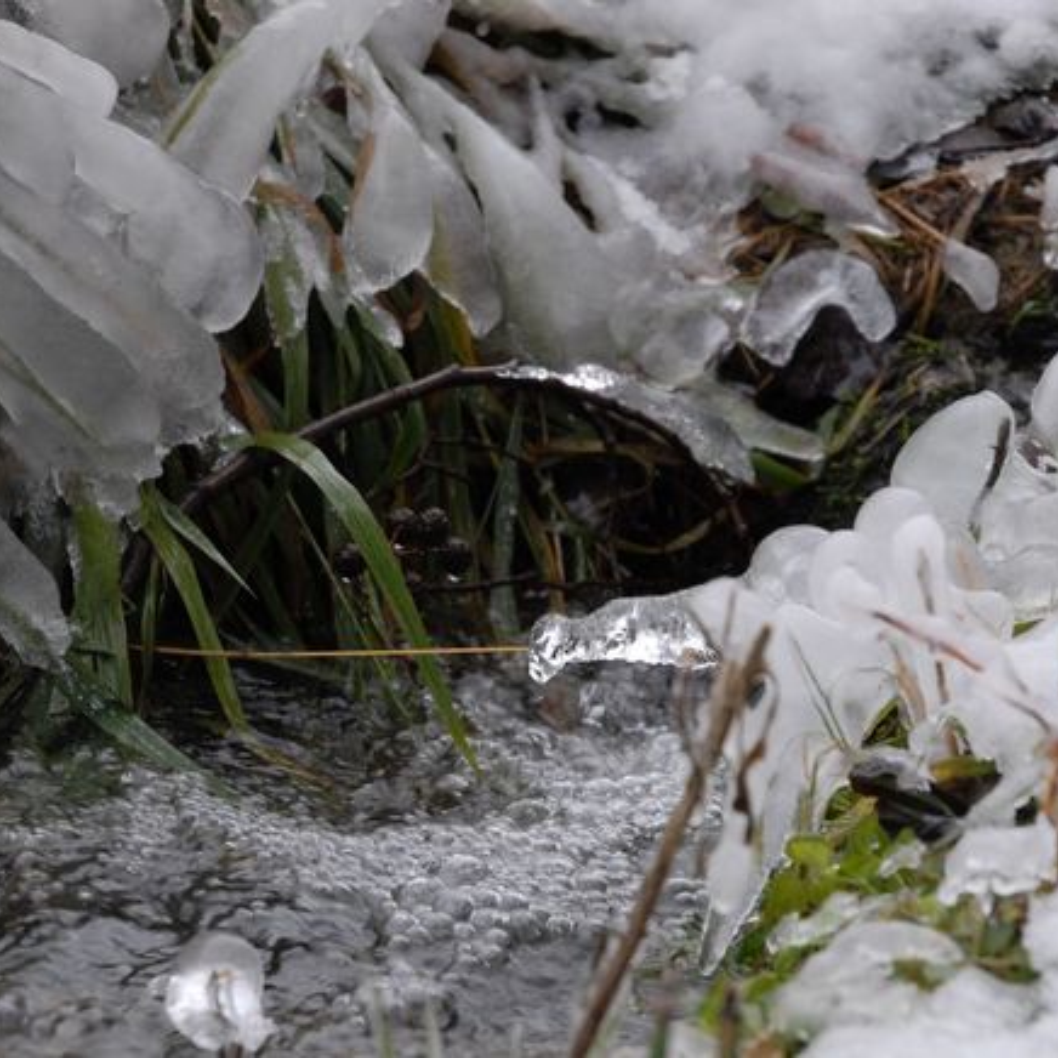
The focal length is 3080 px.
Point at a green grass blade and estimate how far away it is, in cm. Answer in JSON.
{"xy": [377, 566], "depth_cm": 89.7}
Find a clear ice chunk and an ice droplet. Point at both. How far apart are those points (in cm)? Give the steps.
Clear ice chunk: at (389, 202), depth: about 94.9 cm
Ice droplet: at (619, 636), depth: about 88.1 cm
Offset in the image plane: about 14.8 cm
Depth offset = 94.9 - 88.1 = 6.8 cm
Distance = sqrt(offset in the image plane^2 + depth offset^2) = sqrt(14.8^2 + 6.8^2) = 16.3 cm
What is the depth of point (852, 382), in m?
1.07
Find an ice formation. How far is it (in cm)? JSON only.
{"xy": [219, 993], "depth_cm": 69.7}
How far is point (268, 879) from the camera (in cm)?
80.8
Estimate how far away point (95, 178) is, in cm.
86.2
